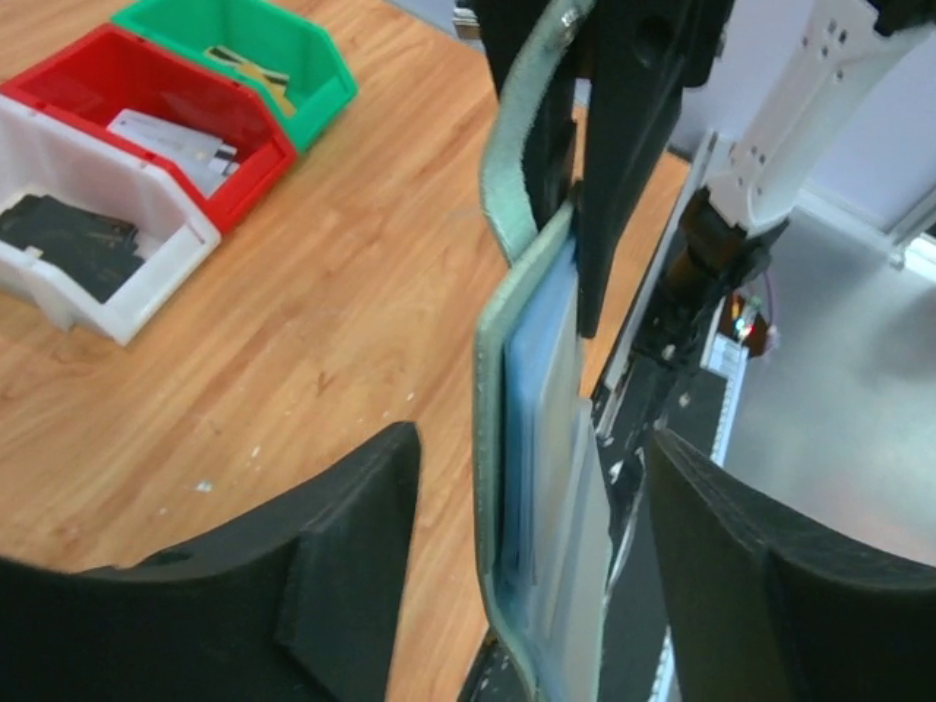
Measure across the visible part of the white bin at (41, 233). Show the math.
Physical span: about 12.8 cm
Edge pixels: (14, 294), (87, 136)
Span in the image = sqrt((87 - 14)^2 + (294 - 136)^2) = 174 px
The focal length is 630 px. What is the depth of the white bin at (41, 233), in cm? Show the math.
Distance from the camera = focal length * physical span / span in the image = 630 * 12.8 / 174 = 46.3 cm
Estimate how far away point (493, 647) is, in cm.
44.3
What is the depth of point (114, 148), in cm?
47.1
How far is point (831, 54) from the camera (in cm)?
40.8
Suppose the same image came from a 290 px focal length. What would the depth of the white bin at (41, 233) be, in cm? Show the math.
Distance from the camera = focal length * physical span / span in the image = 290 * 12.8 / 174 = 21.3 cm
